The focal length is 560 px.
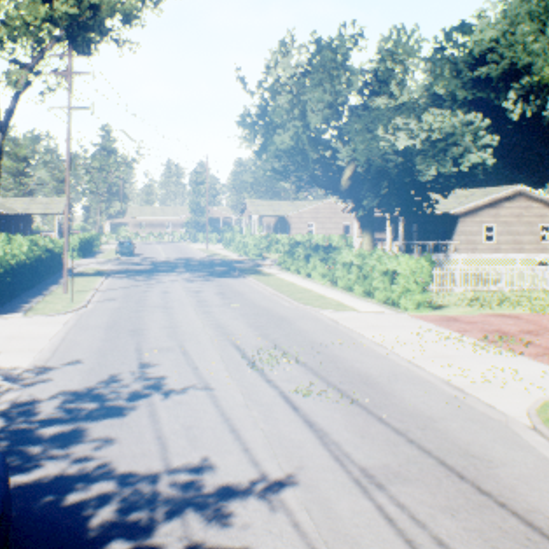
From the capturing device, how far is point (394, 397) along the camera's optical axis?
476 inches

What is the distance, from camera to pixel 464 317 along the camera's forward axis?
22.5m

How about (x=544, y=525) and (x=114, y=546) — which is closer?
(x=114, y=546)

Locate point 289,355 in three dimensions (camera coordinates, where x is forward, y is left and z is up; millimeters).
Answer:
(15309, -304, -2026)

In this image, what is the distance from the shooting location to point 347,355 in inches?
612

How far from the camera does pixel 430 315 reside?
74.5 feet

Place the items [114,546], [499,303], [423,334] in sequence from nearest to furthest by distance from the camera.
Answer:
[114,546], [423,334], [499,303]

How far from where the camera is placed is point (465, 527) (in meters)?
7.31

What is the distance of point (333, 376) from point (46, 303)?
14.4 meters

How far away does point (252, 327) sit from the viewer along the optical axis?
752 inches

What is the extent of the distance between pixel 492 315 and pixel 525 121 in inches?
1691

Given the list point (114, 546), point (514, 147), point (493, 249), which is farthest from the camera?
point (514, 147)

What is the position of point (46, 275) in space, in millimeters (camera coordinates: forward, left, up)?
(31552, 13288, -4)

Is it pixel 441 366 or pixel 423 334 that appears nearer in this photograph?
pixel 441 366

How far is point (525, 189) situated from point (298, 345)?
3812 centimetres

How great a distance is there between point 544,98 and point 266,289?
39297mm

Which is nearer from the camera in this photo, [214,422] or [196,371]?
[214,422]

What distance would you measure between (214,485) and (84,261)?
4320 centimetres

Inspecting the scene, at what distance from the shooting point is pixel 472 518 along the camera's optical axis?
7.52m

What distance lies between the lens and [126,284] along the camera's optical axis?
31410 mm

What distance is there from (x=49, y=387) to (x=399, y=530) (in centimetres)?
775

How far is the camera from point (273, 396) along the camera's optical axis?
39.1 ft

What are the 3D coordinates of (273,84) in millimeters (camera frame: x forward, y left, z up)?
(29542, 89, 10412)
